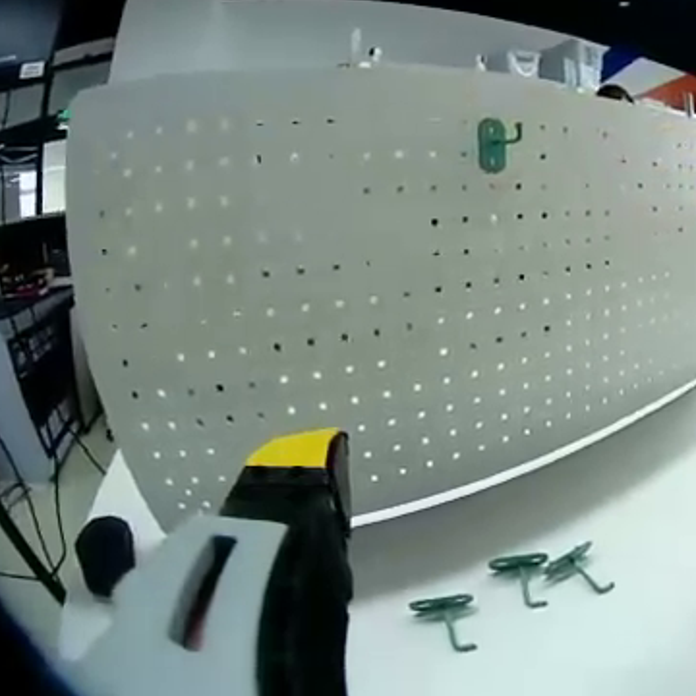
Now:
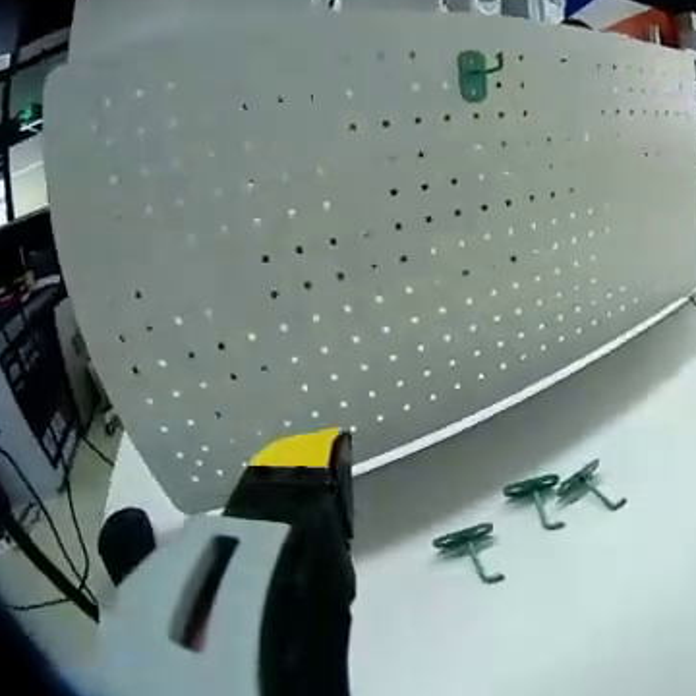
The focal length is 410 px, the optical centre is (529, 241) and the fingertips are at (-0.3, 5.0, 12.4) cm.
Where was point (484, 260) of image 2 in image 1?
[492, 333]
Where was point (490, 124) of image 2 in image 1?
[506, 196]
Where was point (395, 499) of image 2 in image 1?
[374, 560]
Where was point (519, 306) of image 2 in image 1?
[526, 381]
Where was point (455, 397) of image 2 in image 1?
[452, 466]
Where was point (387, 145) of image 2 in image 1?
[401, 211]
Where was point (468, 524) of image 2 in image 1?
[447, 593]
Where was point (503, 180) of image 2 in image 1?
[517, 253]
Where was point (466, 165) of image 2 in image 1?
[480, 236]
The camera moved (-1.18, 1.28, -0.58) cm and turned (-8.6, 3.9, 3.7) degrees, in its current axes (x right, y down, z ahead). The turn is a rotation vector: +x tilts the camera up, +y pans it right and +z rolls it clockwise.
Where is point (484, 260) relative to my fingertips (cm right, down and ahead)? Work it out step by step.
In image 1: (492, 333)
Lens distortion: small
Without the rotation = (492, 333) rotated by (8.6, -3.9, -3.7) degrees = (469, 274)
Parallax in x = 469 - 484 = -15 px
Pixels from centre = 469 - 529 = -60 px
Depth = (focal length × move right - pixels from centre × move ahead) / parallax = (410 × (-1.18) - (-60) × (-0.58)) / (-15) = (-483.8 - 34.8) / (-15) = -518.6 / (-15) = 34.6 cm
Right of the camera = (x - centre x) × depth / focal length = (484 - 529) × 34.6 / 410 = -3.8 cm
Down from the camera = (y - centre y) × depth / focal length = (260 - 241) × 34.6 / 410 = 1.6 cm
Offset = (right, down, depth) - fingertips = (-3.8, 1.6, 34.6) - (-0.3, 5.0, 12.4) = (-3.5, -3.4, 22.2) cm
Between the fingers? no
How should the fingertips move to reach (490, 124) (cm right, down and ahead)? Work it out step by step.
In image 1: (506, 196)
Lens distortion: too large to triangulate
Estimated depth ≈ 33.1 cm
Right of the camera ≈ -3.3 cm
Down from the camera ≈ -9.7 cm
Offset = (right, down, depth) - fingertips = (-3.3, -9.7, 33.1) - (-0.3, 5.0, 12.4) = (-3.0, -14.7, 20.7) cm
Between the fingers? no
